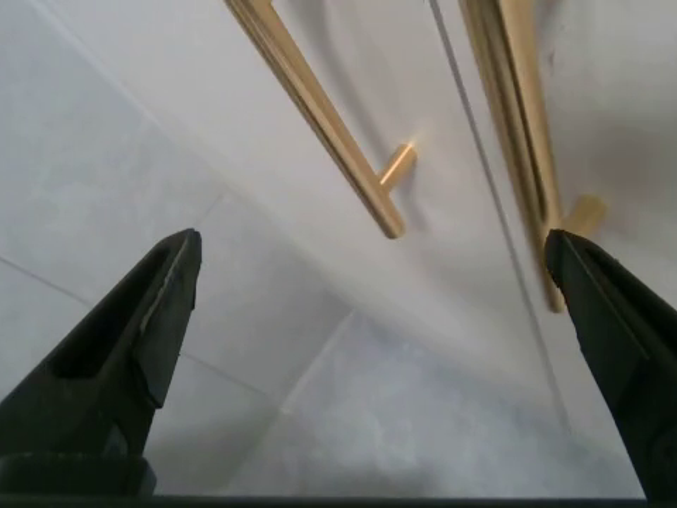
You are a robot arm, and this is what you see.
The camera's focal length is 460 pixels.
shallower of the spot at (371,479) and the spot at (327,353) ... The spot at (371,479)
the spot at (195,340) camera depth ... 64 cm
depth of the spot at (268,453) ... 84 cm
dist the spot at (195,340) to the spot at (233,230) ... 16 cm
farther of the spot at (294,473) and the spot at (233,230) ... The spot at (294,473)
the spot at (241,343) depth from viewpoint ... 69 cm
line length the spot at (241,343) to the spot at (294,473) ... 28 cm
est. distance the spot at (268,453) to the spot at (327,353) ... 21 cm
